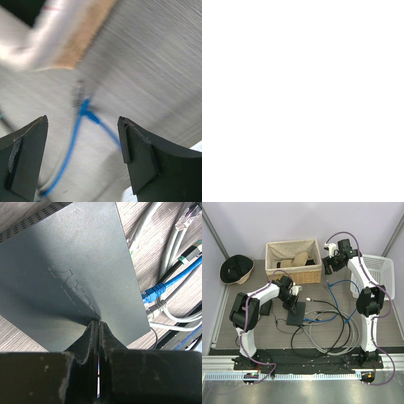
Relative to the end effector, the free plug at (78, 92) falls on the left.
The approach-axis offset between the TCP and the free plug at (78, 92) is 111 millimetres.
